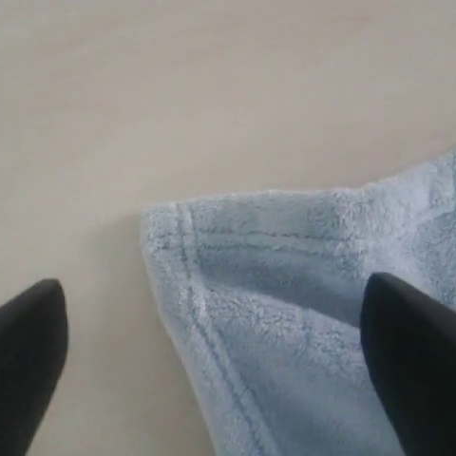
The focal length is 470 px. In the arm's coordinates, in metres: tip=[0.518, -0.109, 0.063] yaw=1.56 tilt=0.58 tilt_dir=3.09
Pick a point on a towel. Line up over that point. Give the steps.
Towel: pixel (259, 275)
Where the gripper would land: (213, 324)
Offset right in the picture ~ 0.019 m
Offset up in the picture ~ 0.019 m
Picture right, in the arm's axes = (cos(yaw), sin(yaw)) = (cos(1.56), sin(1.56)) = (0.011, 1.000)
Picture up, in the arm's axes = (-sin(yaw), cos(yaw)) = (-1.000, 0.011)
Move = offset right * picture right + offset up * picture up = 0.019 * (0.011, 1.000) + 0.019 * (-1.000, 0.011) = (-0.019, 0.019) m
Goal = tip + move = (0.518, -0.109) + (-0.019, 0.019) = (0.499, -0.090) m
Distance to move = sqrt((-0.019)**2 + 0.019**2) = 0.027 m
Lined up already (within 0.02 m)? 0.027 >= 0.02, so no
